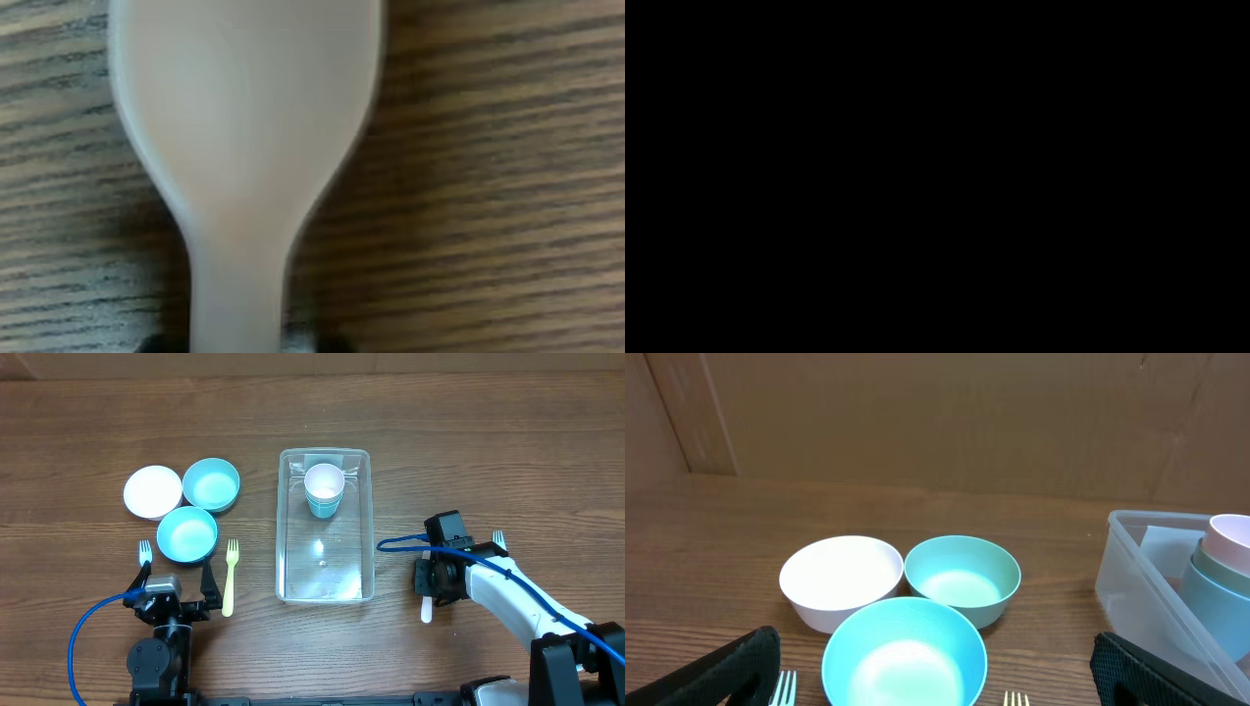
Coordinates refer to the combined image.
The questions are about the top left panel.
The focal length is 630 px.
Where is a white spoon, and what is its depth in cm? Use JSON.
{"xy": [244, 67], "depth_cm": 8.2}
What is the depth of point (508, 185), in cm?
8.9
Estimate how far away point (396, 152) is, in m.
0.088
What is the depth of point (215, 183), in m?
0.086
